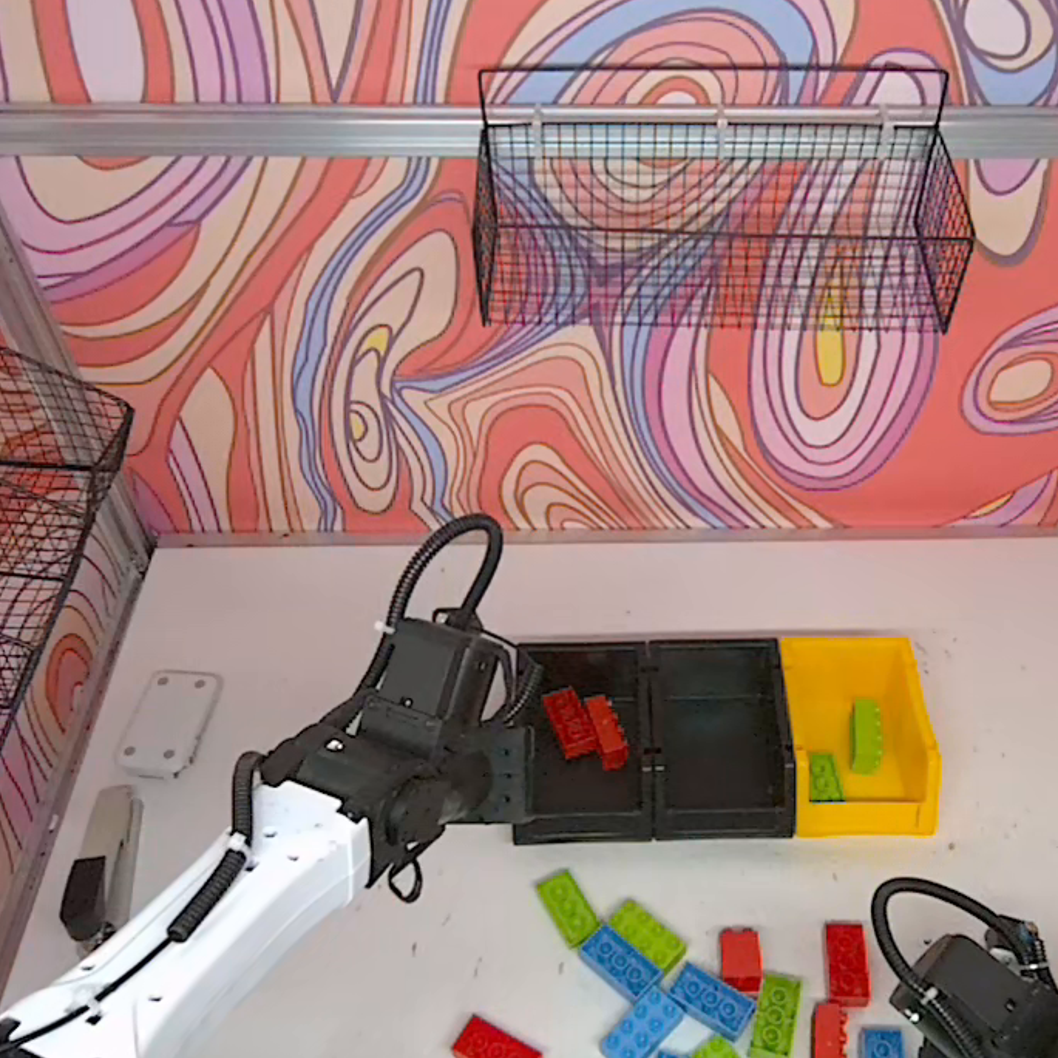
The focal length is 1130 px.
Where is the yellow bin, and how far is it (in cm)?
(824, 694), 111.2 cm
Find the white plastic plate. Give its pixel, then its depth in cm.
(175, 712), 107.3 cm
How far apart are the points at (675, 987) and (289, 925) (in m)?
0.43
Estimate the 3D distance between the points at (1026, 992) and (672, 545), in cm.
72.3
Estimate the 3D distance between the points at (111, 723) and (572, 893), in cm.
49.0
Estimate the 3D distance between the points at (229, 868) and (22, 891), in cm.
63.7
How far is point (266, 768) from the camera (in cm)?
58.8
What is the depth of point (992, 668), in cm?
113.1
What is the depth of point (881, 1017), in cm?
90.0
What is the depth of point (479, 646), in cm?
67.4
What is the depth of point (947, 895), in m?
0.76
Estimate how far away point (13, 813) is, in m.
1.03
